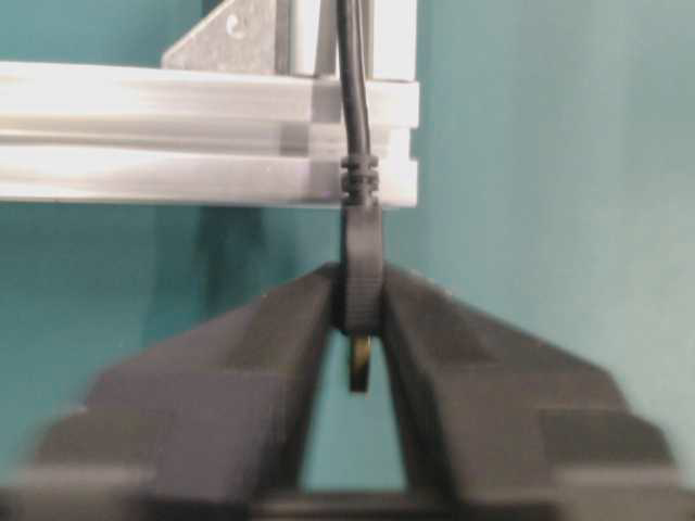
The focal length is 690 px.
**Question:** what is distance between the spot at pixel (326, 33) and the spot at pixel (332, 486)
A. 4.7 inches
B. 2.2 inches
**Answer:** A

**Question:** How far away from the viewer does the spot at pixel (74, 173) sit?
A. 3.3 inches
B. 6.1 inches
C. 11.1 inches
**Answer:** B

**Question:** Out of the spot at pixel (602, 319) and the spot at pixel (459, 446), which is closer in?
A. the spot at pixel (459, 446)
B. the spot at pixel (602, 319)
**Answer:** A

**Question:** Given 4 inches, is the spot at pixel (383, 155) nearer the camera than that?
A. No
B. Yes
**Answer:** A

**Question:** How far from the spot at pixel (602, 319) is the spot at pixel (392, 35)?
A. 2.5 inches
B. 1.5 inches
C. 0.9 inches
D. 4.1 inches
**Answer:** D

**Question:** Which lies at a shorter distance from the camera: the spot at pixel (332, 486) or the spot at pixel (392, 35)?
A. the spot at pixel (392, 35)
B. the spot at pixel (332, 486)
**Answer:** A

